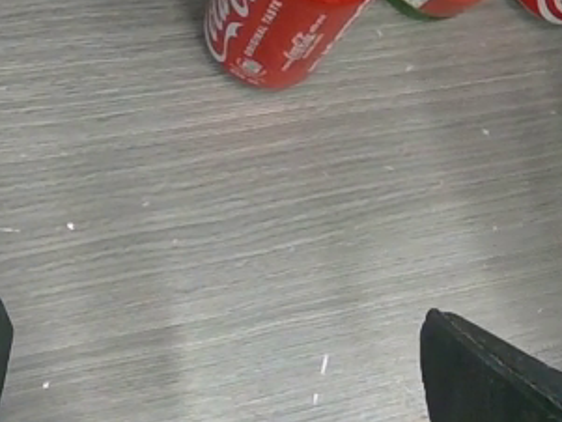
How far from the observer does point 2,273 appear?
0.322m

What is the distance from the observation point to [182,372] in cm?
33.6

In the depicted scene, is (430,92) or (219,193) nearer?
(219,193)

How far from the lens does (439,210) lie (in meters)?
0.388

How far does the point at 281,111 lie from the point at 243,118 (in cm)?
2.0

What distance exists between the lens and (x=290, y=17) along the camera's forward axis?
0.294m

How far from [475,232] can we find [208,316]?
0.149m

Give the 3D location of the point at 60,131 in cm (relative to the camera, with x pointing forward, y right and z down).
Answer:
(34.2, -10.5, -3.8)

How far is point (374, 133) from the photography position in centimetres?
38.6

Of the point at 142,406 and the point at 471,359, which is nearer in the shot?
the point at 471,359

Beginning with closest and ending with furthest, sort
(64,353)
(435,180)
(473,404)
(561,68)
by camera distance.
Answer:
(473,404), (64,353), (435,180), (561,68)

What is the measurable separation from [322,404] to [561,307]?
0.142 meters

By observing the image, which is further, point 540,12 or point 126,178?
point 540,12

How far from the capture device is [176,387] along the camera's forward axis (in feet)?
1.095

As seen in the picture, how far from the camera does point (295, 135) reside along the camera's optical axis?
1.227ft

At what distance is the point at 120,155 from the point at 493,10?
0.225 meters

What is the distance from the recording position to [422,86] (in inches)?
15.71

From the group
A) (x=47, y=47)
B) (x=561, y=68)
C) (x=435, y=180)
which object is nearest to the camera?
(x=47, y=47)

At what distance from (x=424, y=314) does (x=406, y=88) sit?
11.9cm

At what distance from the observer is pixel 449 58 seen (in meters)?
0.407

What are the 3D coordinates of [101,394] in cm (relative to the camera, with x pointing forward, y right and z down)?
(32.4, -8.1, 8.4)

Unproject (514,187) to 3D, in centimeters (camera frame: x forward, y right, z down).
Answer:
(40.2, 12.4, -1.2)

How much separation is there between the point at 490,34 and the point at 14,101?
257 mm
